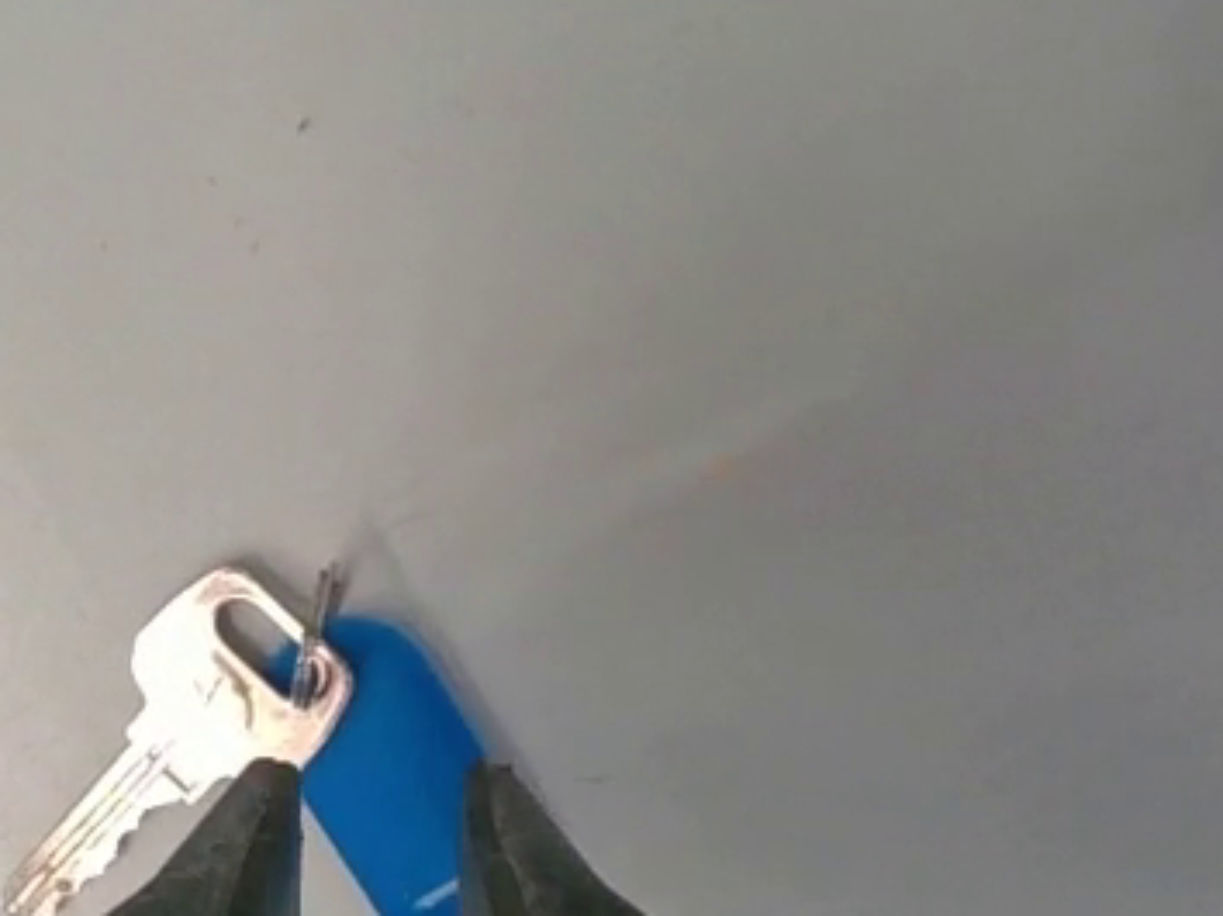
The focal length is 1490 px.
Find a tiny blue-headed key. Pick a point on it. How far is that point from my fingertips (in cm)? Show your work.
Where the fingertips would meet: pixel (374, 791), depth ≈ 14.9 cm
Tiny blue-headed key: pixel (385, 776), depth ≈ 18.1 cm
Forward = object depth − fingertip depth = 18.1 − 14.9 = 3.2 cm
Right of the fingertips ≈ 0.1 cm
Down from the fingertips ≈ 0.2 cm
Straight-line distance = √(forward² + right² + down²) = √(3.2² + 0.1² + 0.2²) = 3.2 cm
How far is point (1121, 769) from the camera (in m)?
0.183
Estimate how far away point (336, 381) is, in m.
0.173
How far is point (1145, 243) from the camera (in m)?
0.171
